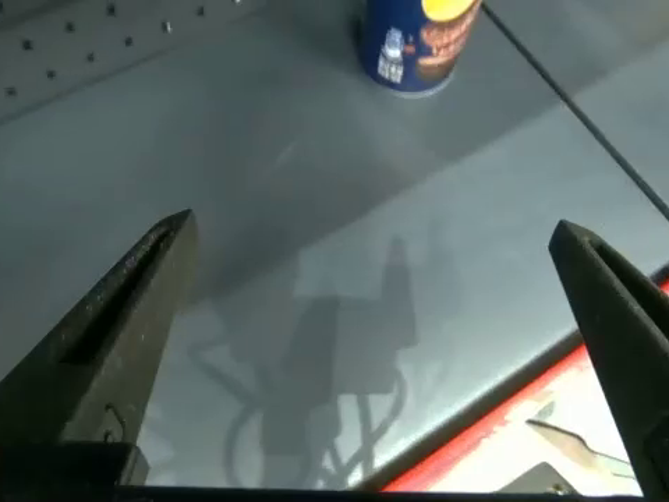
estimated depth of the spot at pixel <112, 307>: 8.8cm.
the spot at pixel <593, 329> vs the spot at pixel <9, 410> depth delta: 4.1cm.
3D distance between the spot at pixel <130, 346> and the spot at pixel <110, 339>: 0.6cm.
camera range to the spot at pixel <141, 343>: 9.0cm.
distance camera to the spot at pixel <668, 477>: 8.1cm.
the spot at pixel <130, 346> depth (from camera): 8.5cm.
